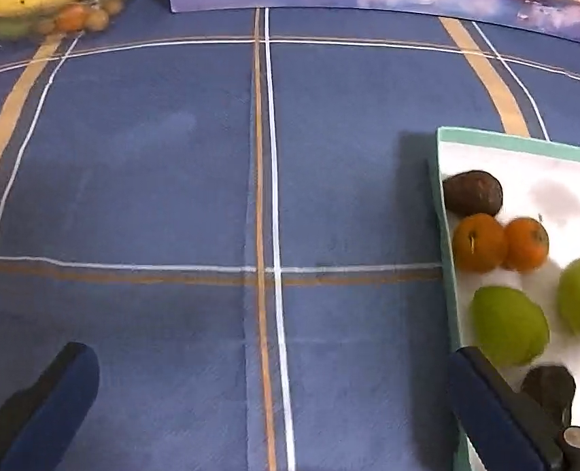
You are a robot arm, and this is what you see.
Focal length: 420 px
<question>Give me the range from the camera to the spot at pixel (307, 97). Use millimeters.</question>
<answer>312 mm</answer>
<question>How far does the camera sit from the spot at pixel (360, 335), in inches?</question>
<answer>9 in</answer>
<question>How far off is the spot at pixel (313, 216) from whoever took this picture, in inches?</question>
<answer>10 in</answer>
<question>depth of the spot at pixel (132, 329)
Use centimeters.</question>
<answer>22 cm</answer>
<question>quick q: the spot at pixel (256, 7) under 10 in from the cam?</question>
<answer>No</answer>
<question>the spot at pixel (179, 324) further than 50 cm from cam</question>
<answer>No</answer>
